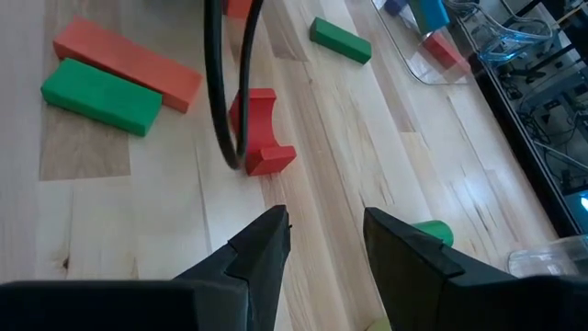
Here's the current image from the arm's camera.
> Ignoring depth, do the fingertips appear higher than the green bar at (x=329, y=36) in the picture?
No.
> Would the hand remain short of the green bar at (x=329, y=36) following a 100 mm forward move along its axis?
Yes
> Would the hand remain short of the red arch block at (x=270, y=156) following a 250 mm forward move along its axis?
No
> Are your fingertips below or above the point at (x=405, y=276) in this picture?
The fingertips appear above the point at (x=405, y=276) in the picture.
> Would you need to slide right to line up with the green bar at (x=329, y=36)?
Yes
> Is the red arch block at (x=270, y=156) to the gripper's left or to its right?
Pretty sure it's left.
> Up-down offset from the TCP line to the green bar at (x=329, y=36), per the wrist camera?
Moving 75 mm up aligns it.
